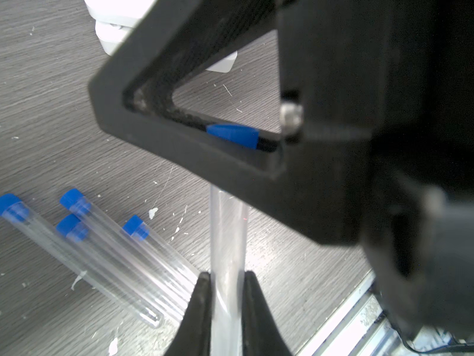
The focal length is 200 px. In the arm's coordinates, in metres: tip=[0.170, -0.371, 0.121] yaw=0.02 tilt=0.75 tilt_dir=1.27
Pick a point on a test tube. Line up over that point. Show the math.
Test tube: pixel (9, 206)
Spot straight below the gripper: (190, 254)
Error right in the picture ≈ -0.144 m
Error up in the picture ≈ 0.040 m
Picture right, in the arm's axes = (cos(yaw), sin(yaw)) = (cos(0.02), sin(0.02)) = (1.000, 0.020)
Picture up, in the arm's axes = (-sin(yaw), cos(yaw)) = (-0.020, 1.000)
Move = error right × picture right + error up × picture up = -0.144 × (1.000, 0.020) + 0.040 × (-0.020, 1.000) = (-0.145, 0.037) m
Goal = tip + move = (0.170, -0.371) + (-0.145, 0.037) = (0.025, -0.334) m
Distance to move = √((-0.145)² + 0.037²) = 0.150 m
Lined up to begin with (within 0.02 m)? 0.150 ≥ 0.02, so no
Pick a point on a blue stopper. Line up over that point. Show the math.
Blue stopper: pixel (67, 226)
Spot straight below the gripper: (190, 254)
Error right in the picture ≈ -0.106 m
Error up in the picture ≈ 0.025 m
Picture right, in the arm's axes = (cos(yaw), sin(yaw)) = (cos(0.02), sin(0.02)) = (1.000, 0.020)
Picture up, in the arm's axes = (-sin(yaw), cos(yaw)) = (-0.020, 1.000)
Move = error right × picture right + error up × picture up = -0.106 × (1.000, 0.020) + 0.025 × (-0.020, 1.000) = (-0.106, 0.023) m
Goal = tip + move = (0.170, -0.371) + (-0.106, 0.023) = (0.064, -0.348) m
Distance to move = √((-0.106)² + 0.023²) = 0.108 m
Lined up to begin with (within 0.02 m)? 0.108 ≥ 0.02, so no
